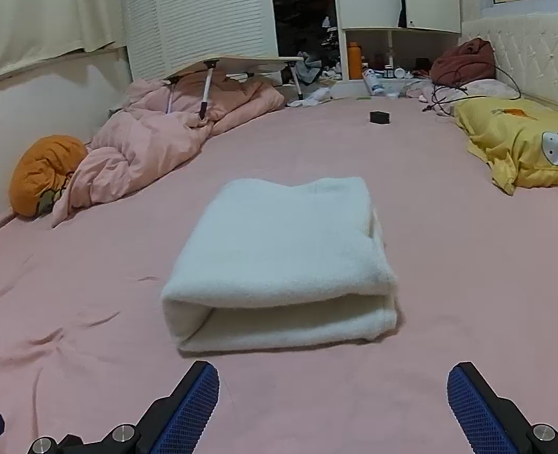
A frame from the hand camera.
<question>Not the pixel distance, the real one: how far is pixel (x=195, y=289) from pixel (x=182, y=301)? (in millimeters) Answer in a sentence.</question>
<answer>The vector from pixel (x=195, y=289) to pixel (x=182, y=301) has a length of 20 mm.</answer>
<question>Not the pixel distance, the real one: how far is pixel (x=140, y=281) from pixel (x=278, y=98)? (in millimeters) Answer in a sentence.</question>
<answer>The vector from pixel (x=140, y=281) to pixel (x=278, y=98) has a length of 1206 mm.</answer>
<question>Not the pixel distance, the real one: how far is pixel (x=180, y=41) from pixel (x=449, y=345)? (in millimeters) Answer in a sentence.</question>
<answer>The vector from pixel (x=180, y=41) to pixel (x=449, y=345) has a length of 1939 mm.</answer>
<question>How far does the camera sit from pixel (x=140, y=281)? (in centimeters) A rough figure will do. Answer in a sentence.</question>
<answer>The distance between the lens and pixel (x=140, y=281) is 43 cm.</answer>
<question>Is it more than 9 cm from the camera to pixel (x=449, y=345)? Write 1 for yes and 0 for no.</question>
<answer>1</answer>
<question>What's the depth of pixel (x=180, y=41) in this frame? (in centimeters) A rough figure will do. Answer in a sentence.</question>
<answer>From the lens, pixel (x=180, y=41) is about 158 cm away.</answer>
